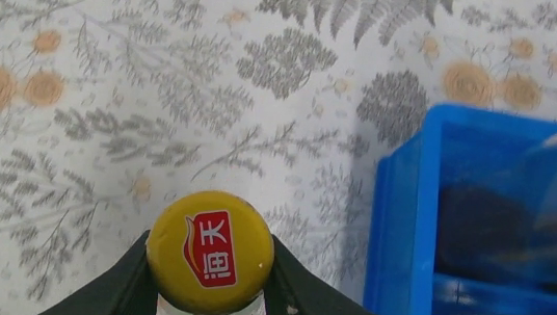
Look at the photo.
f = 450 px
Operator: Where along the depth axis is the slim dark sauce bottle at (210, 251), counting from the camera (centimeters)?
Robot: Its depth is about 11.0 centimeters.
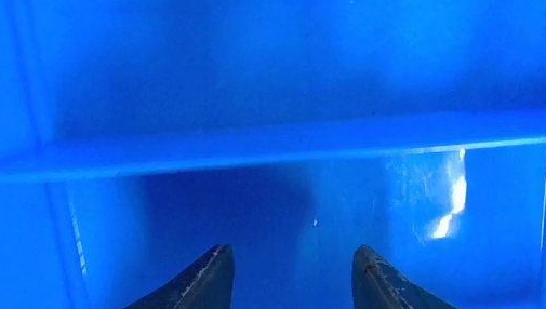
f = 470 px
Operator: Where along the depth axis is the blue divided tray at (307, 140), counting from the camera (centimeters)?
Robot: Its depth is about 13.7 centimeters.
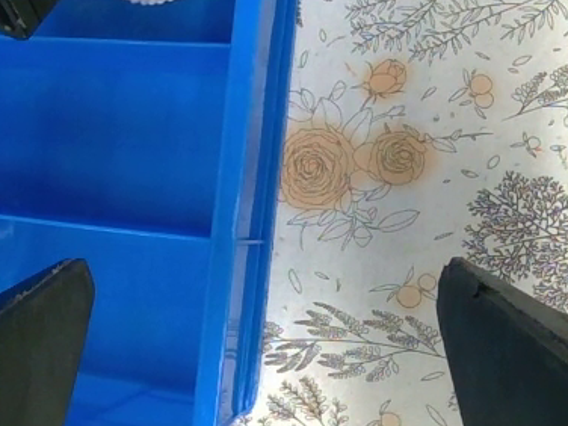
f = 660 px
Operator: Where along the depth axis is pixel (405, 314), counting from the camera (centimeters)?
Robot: Its depth is about 31.6 centimeters.
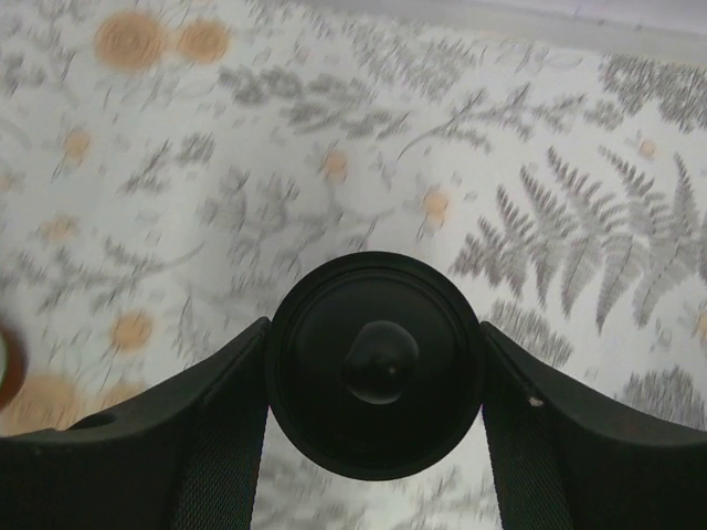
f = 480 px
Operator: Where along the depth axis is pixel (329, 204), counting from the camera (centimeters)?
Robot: Its depth is about 25.2 centimeters.
